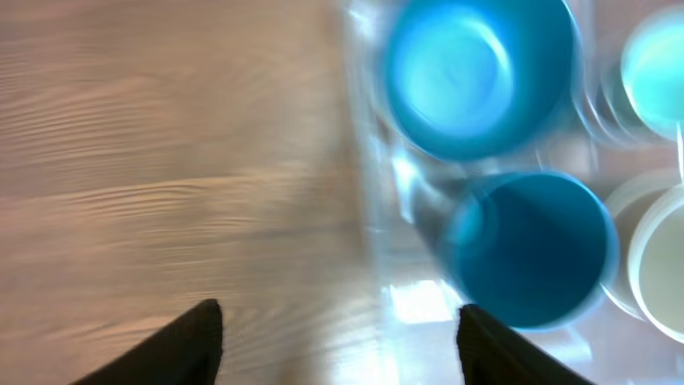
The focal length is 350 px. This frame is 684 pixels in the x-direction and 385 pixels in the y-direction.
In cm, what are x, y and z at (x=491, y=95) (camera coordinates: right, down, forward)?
(14.7, -9.8, 34.6)

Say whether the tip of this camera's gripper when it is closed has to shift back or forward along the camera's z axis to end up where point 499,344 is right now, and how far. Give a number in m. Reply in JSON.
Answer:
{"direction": "back", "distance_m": 0.024}

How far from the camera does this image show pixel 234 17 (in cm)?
37.8

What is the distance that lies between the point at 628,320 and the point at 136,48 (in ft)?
2.085

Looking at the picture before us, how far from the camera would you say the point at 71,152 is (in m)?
0.400

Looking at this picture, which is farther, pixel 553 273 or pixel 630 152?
pixel 630 152

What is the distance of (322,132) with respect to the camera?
38.7cm

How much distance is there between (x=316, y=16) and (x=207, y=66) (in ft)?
0.435

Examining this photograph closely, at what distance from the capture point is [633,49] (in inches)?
9.17

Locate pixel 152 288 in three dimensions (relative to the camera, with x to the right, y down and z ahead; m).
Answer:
(-0.230, 0.113, 0.413)

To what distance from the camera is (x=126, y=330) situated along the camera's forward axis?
420 mm

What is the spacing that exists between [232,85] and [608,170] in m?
0.427

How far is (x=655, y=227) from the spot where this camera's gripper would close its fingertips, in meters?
0.192

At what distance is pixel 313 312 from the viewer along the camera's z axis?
40.8 cm

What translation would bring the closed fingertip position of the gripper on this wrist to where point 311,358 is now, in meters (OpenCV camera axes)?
(-0.038, 0.164, 0.319)

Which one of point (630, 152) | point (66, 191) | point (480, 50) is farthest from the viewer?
point (66, 191)

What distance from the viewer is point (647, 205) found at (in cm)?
19.2

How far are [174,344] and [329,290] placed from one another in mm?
346

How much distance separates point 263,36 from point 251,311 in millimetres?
314

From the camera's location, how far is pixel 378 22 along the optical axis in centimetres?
36.7

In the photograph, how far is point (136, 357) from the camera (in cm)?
6.3

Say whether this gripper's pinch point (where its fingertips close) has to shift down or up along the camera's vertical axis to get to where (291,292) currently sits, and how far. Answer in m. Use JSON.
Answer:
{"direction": "down", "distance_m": 0.082}

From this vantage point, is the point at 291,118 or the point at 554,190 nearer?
the point at 554,190

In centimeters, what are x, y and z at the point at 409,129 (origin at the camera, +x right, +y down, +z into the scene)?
(6.2, -6.0, 32.7)

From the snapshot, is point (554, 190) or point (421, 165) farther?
point (421, 165)

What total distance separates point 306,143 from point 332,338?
0.755ft

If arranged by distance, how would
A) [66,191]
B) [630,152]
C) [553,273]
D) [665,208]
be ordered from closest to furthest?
[665,208]
[553,273]
[630,152]
[66,191]
